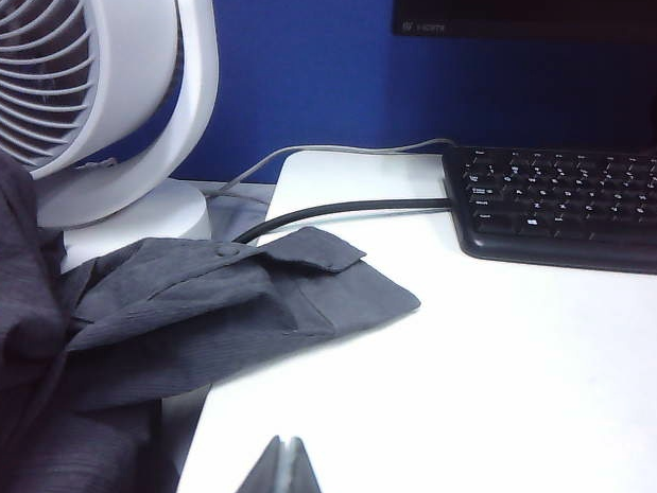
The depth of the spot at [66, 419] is 181 millimeters.
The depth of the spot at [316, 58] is 484 millimeters.
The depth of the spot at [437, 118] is 517 millimeters.
